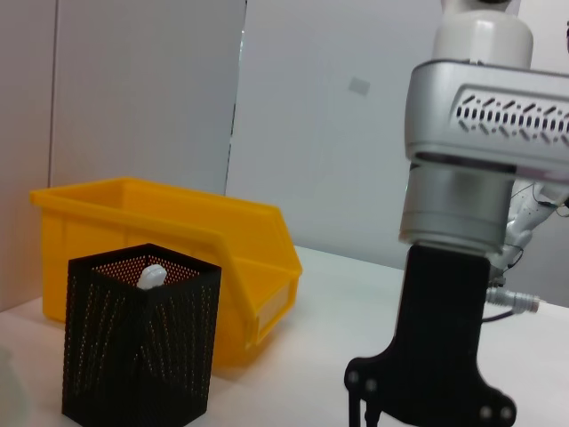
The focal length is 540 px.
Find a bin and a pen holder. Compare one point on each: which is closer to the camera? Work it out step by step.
Bin: at (240, 236), depth ≈ 55.3 cm
Pen holder: at (139, 346), depth ≈ 32.1 cm
Compare the depths: 32.1 < 55.3
Answer: pen holder
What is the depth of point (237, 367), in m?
0.462
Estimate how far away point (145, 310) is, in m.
0.315
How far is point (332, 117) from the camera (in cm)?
84.5
